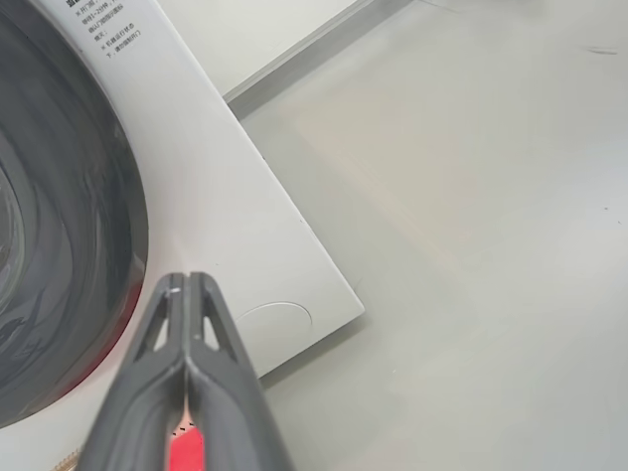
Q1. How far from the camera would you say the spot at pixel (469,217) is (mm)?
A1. Estimated at 678 millimeters.

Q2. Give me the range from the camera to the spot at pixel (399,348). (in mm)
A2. 591 millimeters.

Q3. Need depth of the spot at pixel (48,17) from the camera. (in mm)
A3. Close to 309 millimeters.

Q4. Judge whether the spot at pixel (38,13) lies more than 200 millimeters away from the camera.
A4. Yep.

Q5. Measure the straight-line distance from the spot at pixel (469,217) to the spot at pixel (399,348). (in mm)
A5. The distance is about 200 millimeters.

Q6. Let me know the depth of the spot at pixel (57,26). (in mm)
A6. The spot at pixel (57,26) sits about 314 millimeters away.

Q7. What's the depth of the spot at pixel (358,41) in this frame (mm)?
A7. Its depth is about 1131 millimeters.

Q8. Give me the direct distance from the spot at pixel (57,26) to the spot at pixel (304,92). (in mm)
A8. I'd say 810 millimeters.

